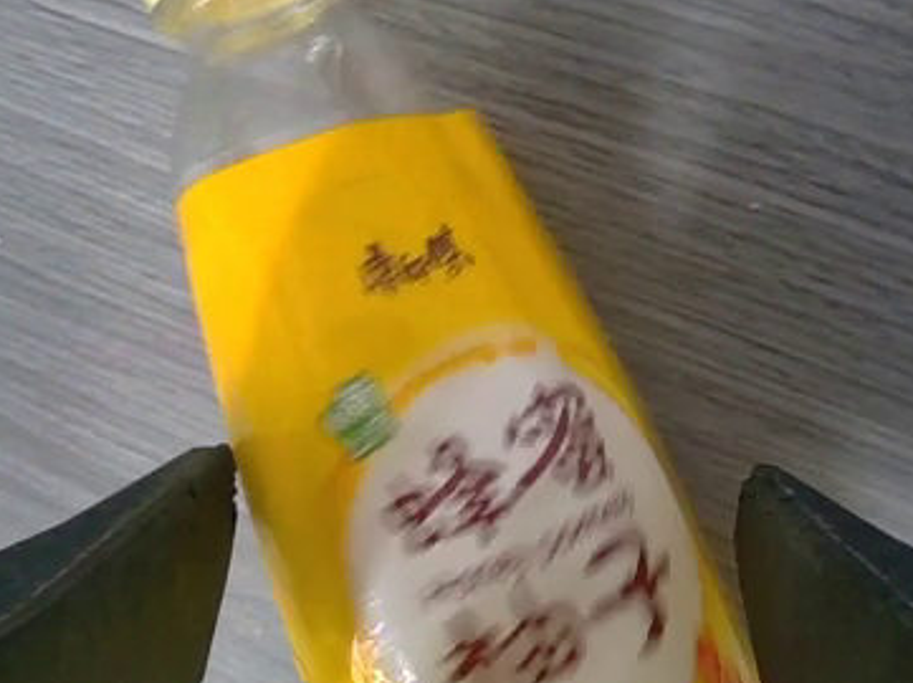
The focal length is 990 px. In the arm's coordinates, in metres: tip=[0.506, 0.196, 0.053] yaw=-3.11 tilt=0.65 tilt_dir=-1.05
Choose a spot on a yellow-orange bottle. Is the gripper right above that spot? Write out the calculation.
Yellow-orange bottle: at (527, 666)
Where the gripper would land: (480, 475)
Error right in the picture ≈ 0.015 m
Error up in the picture ≈ -0.016 m
Picture right, in the arm's axes = (cos(yaw), sin(yaw)) = (cos(-3.11), sin(-3.11)) = (-1.000, -0.032)
Picture up, in the arm's axes = (-sin(yaw), cos(yaw)) = (0.032, -1.000)
Move = error right × picture right + error up × picture up = 0.015 × (-1.000, -0.032) + (-0.016) × (0.032, -1.000) = (-0.016, 0.016) m
New position = tip + move = (0.506, 0.196) + (-0.016, 0.016) = (0.490, 0.212) m
Length of the move = √((-0.016)² + 0.016²) = 0.023 m
Lined up (within 0.02 m)? 0.023 ≥ 0.02, so no
